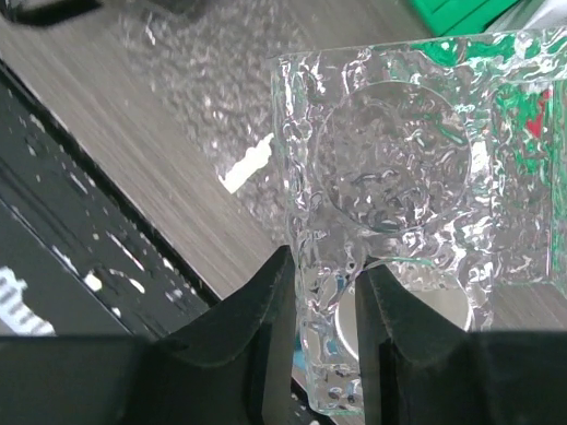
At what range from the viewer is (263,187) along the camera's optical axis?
0.369 meters

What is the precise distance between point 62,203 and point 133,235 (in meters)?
0.057

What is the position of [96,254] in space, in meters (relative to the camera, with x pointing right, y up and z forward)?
(-0.143, -0.032, 0.382)

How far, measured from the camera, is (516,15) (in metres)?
0.292

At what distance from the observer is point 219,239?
0.379 metres

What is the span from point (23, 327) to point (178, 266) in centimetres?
12.8

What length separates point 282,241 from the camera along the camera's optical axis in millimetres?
380

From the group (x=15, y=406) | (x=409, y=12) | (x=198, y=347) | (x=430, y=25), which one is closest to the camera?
(x=15, y=406)

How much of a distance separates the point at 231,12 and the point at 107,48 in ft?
0.308

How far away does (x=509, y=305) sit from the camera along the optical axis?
38.3 centimetres

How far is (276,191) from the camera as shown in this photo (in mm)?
369

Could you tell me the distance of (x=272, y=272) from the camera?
0.119m

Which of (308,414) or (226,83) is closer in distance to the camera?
(226,83)

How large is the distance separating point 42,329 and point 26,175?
12.1 centimetres

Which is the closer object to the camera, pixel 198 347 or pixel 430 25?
pixel 198 347

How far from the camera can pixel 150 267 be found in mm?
385

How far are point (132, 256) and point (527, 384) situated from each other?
378 millimetres

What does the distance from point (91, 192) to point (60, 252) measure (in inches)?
2.08

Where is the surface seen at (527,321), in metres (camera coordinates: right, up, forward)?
(0.208, -0.094, 0.385)

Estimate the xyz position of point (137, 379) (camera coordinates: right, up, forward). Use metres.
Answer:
(-0.012, -0.014, 0.042)

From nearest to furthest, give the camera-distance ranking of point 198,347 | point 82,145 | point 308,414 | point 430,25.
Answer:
point 198,347, point 430,25, point 82,145, point 308,414

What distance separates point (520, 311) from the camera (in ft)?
1.259

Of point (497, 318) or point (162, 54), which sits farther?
point (497, 318)
